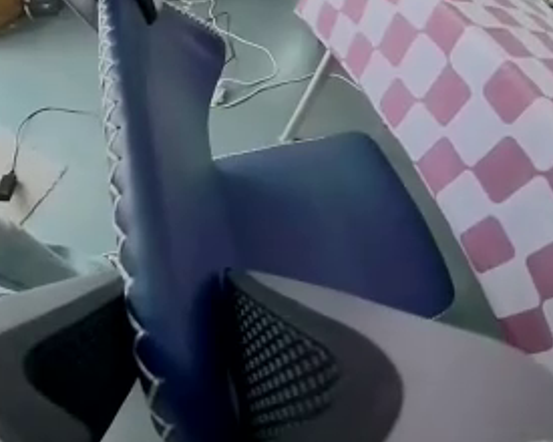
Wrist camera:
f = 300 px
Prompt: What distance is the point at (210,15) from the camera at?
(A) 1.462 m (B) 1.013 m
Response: A

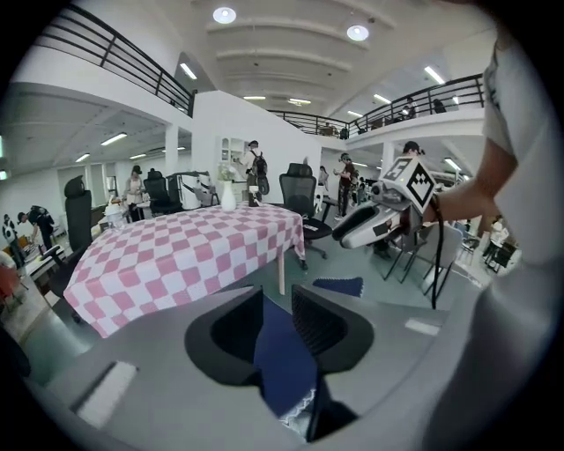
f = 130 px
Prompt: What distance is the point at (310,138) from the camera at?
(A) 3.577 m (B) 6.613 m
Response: A

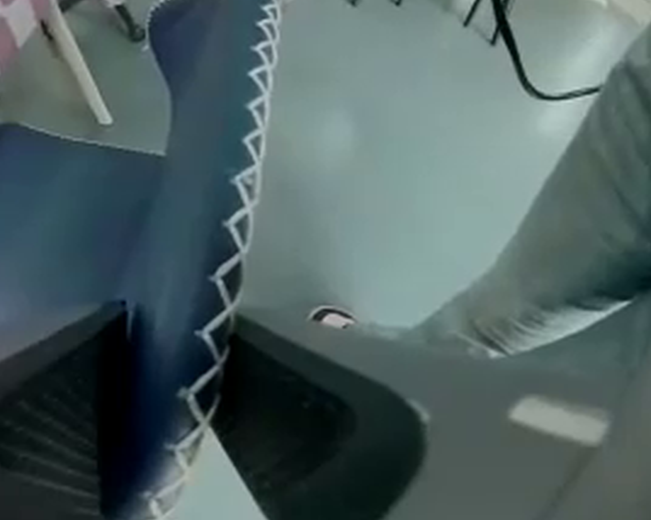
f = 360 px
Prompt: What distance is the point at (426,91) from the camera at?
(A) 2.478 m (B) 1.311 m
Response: B

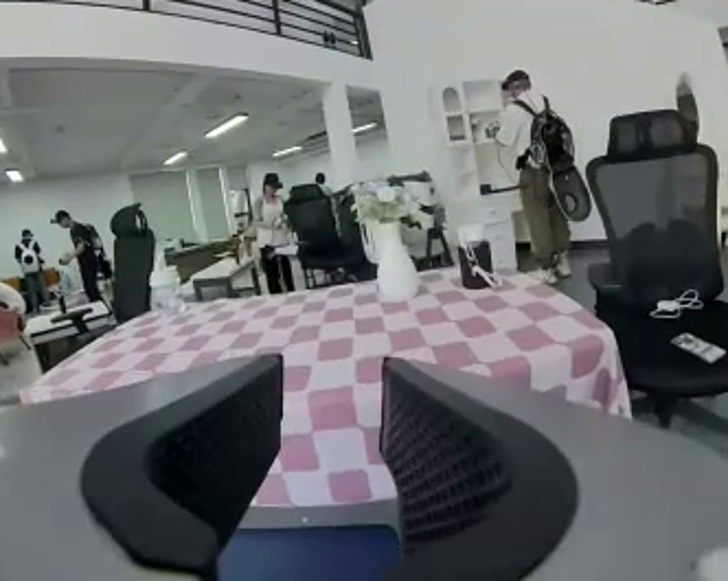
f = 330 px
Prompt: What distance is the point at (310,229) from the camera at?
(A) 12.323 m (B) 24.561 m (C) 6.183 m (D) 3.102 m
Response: D

